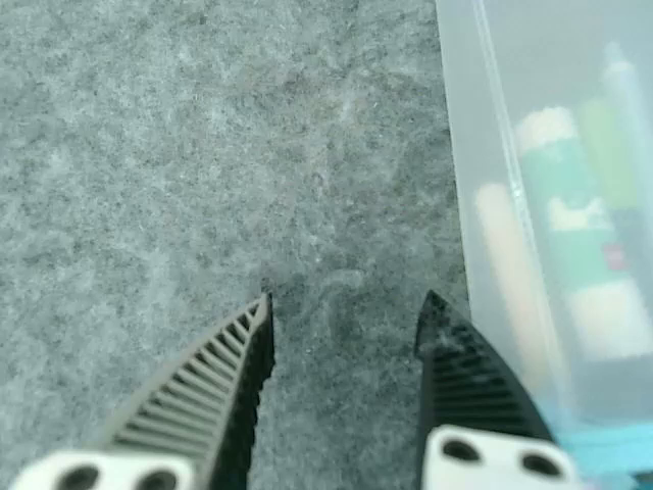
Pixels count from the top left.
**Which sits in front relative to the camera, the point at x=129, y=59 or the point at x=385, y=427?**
point at x=385, y=427

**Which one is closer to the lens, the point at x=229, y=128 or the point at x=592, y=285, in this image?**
point at x=592, y=285

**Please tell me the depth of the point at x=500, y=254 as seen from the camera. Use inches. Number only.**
5.5

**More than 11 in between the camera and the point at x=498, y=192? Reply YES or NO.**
NO

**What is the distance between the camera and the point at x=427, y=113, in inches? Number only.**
6.3

